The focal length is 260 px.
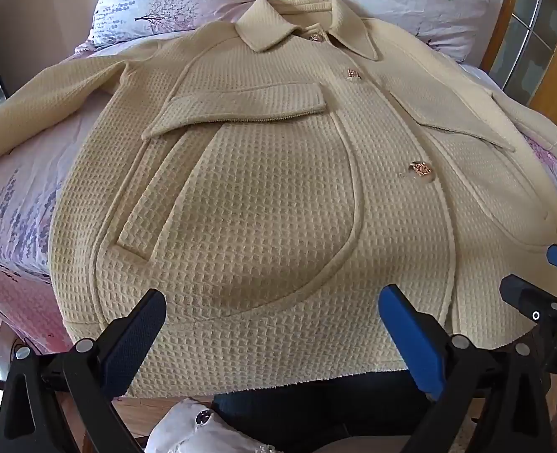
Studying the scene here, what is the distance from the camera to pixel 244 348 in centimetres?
13.7

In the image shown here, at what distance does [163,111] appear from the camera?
0.671 ft

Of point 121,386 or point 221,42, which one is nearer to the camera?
point 121,386

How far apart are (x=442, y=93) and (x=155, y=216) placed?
1.295ft

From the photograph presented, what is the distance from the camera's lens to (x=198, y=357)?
0.134m

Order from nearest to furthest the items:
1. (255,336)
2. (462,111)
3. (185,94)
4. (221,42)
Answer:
(255,336), (185,94), (462,111), (221,42)

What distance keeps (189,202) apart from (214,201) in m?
0.016

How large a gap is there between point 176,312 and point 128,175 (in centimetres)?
10.6

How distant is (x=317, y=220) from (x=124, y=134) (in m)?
0.177

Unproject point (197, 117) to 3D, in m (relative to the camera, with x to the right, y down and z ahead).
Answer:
(-0.066, -0.088, 0.190)

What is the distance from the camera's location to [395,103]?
0.248m

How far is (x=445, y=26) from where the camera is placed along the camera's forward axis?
362mm

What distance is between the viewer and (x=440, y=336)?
70 millimetres

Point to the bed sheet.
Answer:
(6, 236)

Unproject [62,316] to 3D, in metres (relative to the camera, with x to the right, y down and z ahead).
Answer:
(-0.149, 0.065, 0.125)

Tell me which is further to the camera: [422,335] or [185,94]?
[185,94]

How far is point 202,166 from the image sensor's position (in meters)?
0.171

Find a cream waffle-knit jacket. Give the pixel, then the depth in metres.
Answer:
[257,203], 0.163 metres

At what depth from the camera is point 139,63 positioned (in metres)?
0.236
